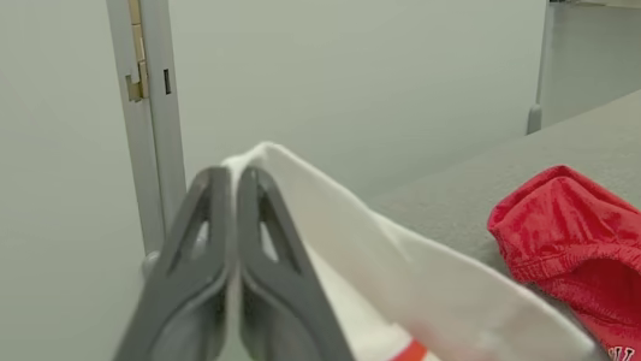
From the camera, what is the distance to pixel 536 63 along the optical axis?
4.611ft

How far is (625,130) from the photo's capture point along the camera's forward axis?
0.882 metres

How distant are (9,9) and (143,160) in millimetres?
268

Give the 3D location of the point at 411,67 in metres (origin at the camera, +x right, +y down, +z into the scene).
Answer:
(0.165, -0.208, 1.124)

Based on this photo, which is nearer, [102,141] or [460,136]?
[102,141]

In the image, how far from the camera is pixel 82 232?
759 mm

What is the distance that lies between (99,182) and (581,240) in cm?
55.5

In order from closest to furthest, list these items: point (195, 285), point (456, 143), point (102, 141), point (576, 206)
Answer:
point (195, 285), point (576, 206), point (102, 141), point (456, 143)

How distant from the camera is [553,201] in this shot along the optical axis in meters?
0.533

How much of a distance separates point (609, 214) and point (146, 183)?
0.557 metres

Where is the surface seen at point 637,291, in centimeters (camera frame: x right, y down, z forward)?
(22.8, 8.0, 47.4)

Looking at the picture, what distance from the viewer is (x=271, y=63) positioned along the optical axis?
896 mm

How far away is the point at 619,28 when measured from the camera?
3517mm

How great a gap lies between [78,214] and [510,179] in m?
0.538

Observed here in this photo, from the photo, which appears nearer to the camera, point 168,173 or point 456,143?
point 168,173

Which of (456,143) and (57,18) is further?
(456,143)

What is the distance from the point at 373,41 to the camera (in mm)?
1033

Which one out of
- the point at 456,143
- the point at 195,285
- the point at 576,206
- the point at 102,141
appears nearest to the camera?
the point at 195,285

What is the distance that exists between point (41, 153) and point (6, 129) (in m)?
0.054

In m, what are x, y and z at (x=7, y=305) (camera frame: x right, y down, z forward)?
(-0.399, 0.163, 0.712)

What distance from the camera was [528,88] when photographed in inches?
55.40

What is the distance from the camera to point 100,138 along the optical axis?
73.9cm

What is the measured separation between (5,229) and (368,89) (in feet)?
2.104
